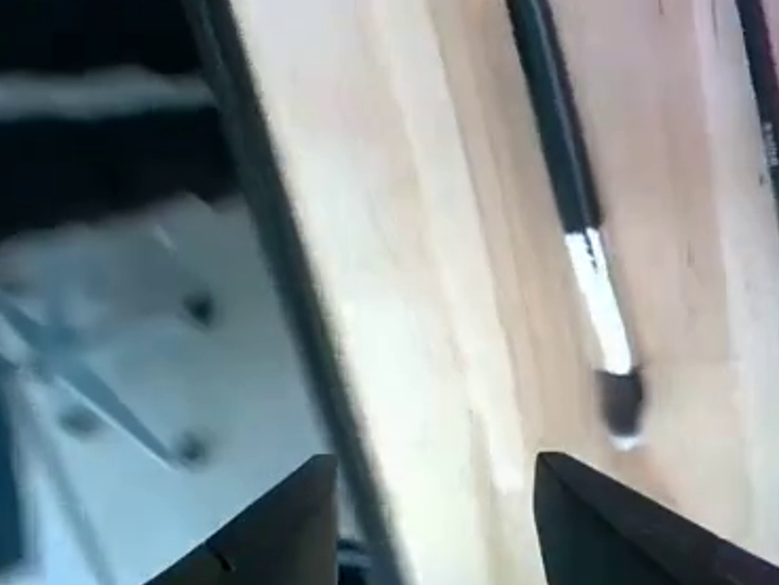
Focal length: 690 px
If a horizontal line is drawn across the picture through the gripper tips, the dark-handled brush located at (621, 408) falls above it.
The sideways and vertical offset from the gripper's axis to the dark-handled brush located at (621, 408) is 7cm to the right and 3cm down.
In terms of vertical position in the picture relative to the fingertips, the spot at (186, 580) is further down.
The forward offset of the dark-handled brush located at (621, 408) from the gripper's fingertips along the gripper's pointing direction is 11cm.
